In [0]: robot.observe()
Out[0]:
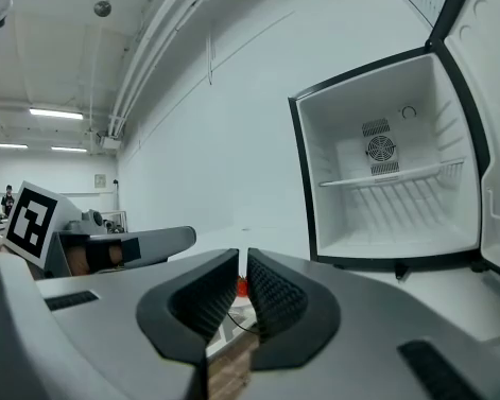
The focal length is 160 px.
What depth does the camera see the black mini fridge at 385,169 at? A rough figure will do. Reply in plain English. The black mini fridge at 385,169 appears at a camera distance of 16 inches.
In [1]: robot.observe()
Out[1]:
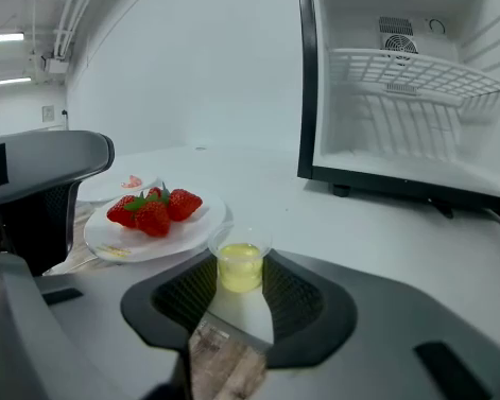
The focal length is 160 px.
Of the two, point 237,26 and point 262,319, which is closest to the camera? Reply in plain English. Between point 262,319 and point 237,26, the nearer to the camera turns out to be point 262,319.
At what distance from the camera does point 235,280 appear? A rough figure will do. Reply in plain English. From the lens, point 235,280 is about 4 inches away.
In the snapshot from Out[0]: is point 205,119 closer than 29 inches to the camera no
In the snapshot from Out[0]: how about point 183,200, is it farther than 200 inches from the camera no
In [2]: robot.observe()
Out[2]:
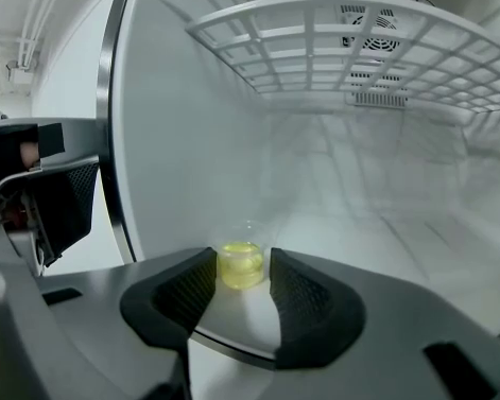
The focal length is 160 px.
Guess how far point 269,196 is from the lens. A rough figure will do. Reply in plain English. From the viewpoint of this photo, point 269,196 is 10 inches away.
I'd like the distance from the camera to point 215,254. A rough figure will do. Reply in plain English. Seen from the camera, point 215,254 lies at a depth of 4 inches.
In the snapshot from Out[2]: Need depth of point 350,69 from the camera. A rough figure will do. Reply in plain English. The distance from the camera to point 350,69 is 4 inches.
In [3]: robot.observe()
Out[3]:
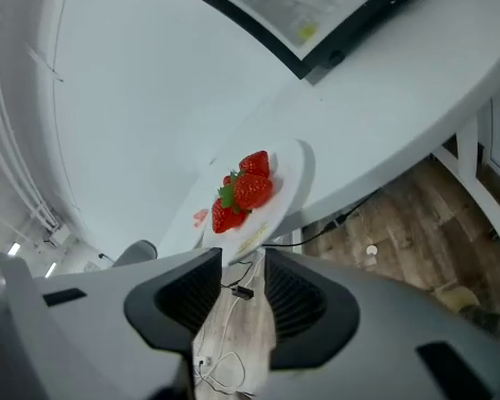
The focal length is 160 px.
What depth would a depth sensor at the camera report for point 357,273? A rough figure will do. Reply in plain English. Point 357,273 has a depth from the camera of 3 inches.
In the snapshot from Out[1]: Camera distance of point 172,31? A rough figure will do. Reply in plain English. Point 172,31 lies at roughly 23 inches from the camera.
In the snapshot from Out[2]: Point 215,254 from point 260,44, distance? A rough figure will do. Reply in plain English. In the real scene, point 215,254 and point 260,44 are separated by 6 inches, point to point.
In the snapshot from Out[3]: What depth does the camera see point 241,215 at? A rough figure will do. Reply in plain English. Point 241,215 appears at a camera distance of 6 inches.
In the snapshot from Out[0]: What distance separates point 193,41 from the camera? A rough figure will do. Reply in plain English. Measured from the camera, point 193,41 is 53 inches away.
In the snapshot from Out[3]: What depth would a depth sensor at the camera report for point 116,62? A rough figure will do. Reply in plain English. The distance from the camera to point 116,62 is 18 inches.
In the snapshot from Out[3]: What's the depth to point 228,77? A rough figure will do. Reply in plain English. The camera sees point 228,77 at a depth of 20 inches.
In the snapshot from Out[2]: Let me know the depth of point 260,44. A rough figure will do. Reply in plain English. Point 260,44 lies at roughly 3 inches from the camera.
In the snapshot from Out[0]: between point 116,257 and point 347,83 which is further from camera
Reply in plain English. Of the two, point 116,257 and point 347,83, the farther is point 347,83.
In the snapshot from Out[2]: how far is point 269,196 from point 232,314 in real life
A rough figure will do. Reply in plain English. Measured point to point, point 232,314 and point 269,196 are 7 inches apart.
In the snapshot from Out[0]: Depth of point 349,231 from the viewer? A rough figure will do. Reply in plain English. Along the camera's viewing axis, point 349,231 is 19 inches out.
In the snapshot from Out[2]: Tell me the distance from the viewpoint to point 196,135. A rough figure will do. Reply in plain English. The camera sees point 196,135 at a depth of 4 inches.
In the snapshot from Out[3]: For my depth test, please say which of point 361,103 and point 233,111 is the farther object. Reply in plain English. Of point 361,103 and point 233,111, the one with the larger depth is point 233,111.
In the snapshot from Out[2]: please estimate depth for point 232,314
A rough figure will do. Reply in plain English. The distance from the camera to point 232,314 is 3 inches.
